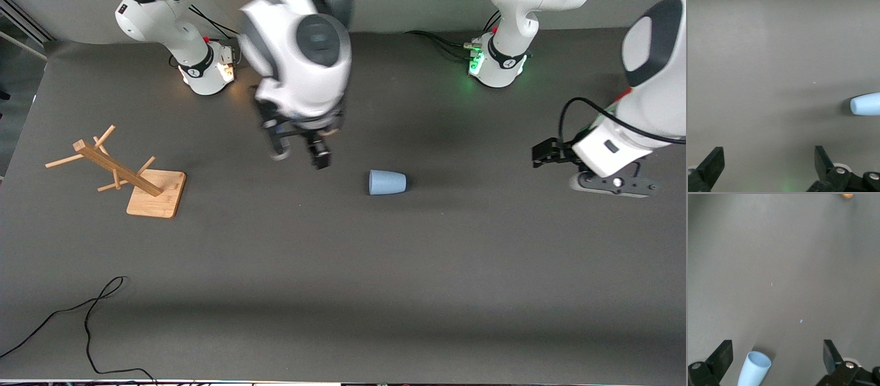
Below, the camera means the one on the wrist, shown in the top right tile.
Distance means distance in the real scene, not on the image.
[INFO] line length pixel (803, 77) to pixel (852, 58): 17.1 centimeters
[INFO] closest between the cup at pixel (872, 103) and pixel (739, 149): the cup at pixel (872, 103)
[INFO] pixel (689, 173) distance to camera: 10.3 centimeters
[INFO] range to pixel (824, 60): 50.9 centimeters
